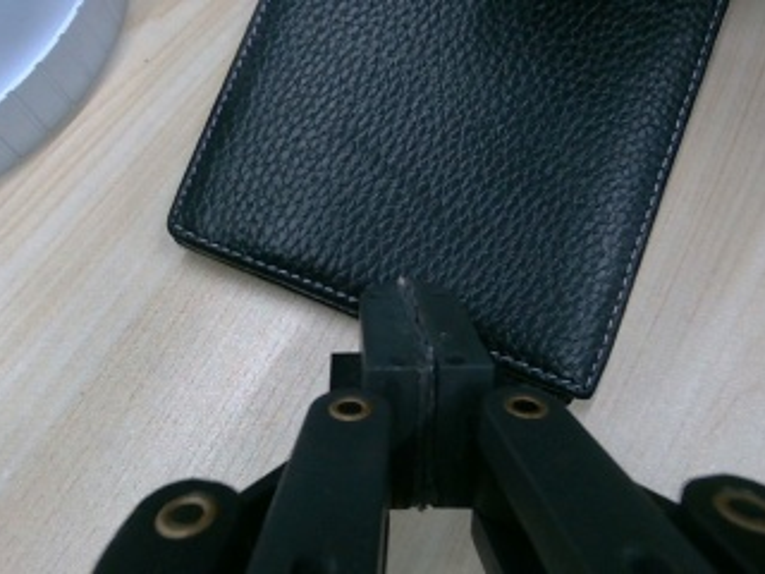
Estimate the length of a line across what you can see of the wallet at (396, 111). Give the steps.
Physical size: about 10.3 cm
Opposite edges: (237, 56), (659, 203)
Size in pixels = sqrt((659 - 237)^2 + (203 - 56)^2) = 447 px
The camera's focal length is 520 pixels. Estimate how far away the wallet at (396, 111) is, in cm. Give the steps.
Depth = focal length * physical size / size in pixels = 520 * 10.3 / 447 = 12.0 cm
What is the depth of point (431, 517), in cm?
9.5
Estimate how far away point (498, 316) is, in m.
0.093
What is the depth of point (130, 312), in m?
0.119
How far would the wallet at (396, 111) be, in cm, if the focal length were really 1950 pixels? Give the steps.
Depth = focal length * physical size / size in pixels = 1950 * 10.3 / 447 = 44.9 cm
